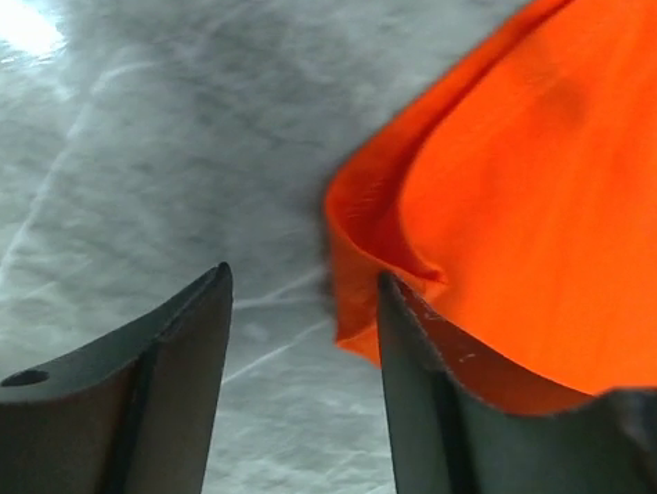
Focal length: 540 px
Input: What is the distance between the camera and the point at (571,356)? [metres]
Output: 0.221 m
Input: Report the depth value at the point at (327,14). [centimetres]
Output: 12.4 cm
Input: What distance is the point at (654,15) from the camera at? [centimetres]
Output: 14.5 cm
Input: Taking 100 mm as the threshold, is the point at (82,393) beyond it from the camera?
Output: no
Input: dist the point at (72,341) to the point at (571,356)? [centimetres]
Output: 18.5 cm
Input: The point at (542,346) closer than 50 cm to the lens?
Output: yes
